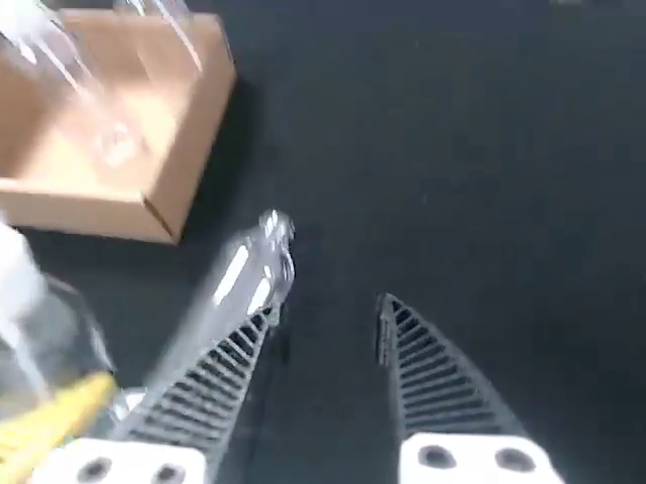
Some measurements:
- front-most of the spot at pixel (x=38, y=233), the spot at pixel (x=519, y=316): spot at pixel (x=519, y=316)
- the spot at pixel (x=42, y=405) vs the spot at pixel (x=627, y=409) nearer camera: spot at pixel (x=42, y=405)
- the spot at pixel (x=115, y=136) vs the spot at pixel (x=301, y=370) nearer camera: spot at pixel (x=301, y=370)
